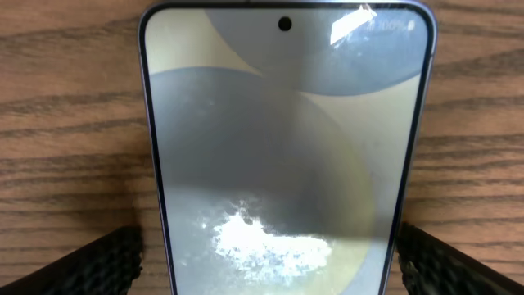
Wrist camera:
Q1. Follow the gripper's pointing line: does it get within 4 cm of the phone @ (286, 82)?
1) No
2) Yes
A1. 1) No

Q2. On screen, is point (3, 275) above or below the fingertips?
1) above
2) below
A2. 2) below

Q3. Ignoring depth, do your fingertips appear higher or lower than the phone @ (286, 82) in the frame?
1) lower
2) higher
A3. 1) lower

